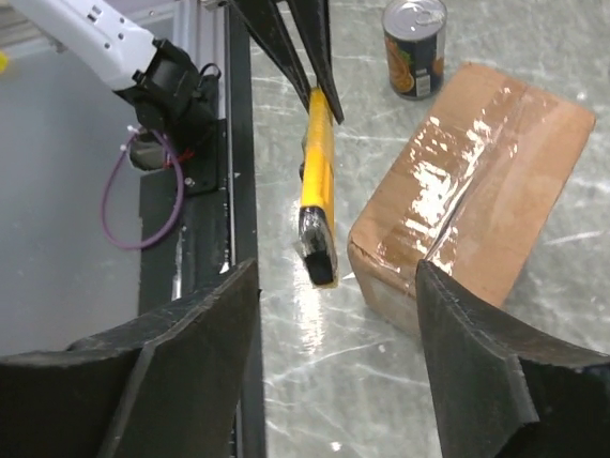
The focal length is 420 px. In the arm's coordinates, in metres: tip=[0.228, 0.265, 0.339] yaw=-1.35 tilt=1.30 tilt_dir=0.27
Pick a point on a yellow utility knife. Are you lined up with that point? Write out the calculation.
Yellow utility knife: at (317, 220)
Spot straight below the gripper: (340, 277)
Error right in the image ≈ -0.006 m
Error up in the image ≈ 0.018 m
Image right, in the arm's axes = (cos(yaw), sin(yaw)) = (cos(-1.35), sin(-1.35)) = (0.219, -0.976)
Image up, in the arm's axes = (-sin(yaw), cos(yaw)) = (0.976, 0.219)
Move = error right · image right + error up · image up = -0.006 · (0.219, -0.976) + 0.018 · (0.976, 0.219) = (0.016, 0.010) m
New position = tip + move = (0.228, 0.265) + (0.016, 0.010) = (0.244, 0.275) m
Length of the move = √(0.016² + 0.010²) = 0.019 m
Lined up (within 0.02 m)? 0.019 < 0.02, so yes
